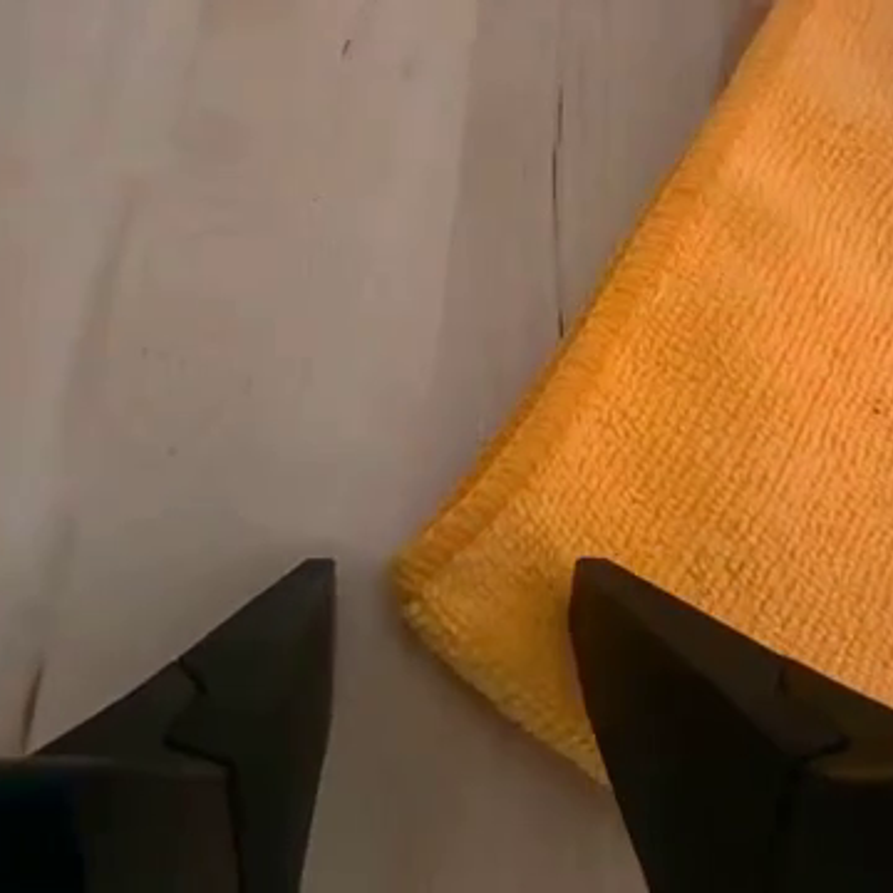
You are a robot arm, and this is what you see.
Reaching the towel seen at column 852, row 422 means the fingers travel 2.5 in to the right, 0.6 in up and 1.1 in forward.
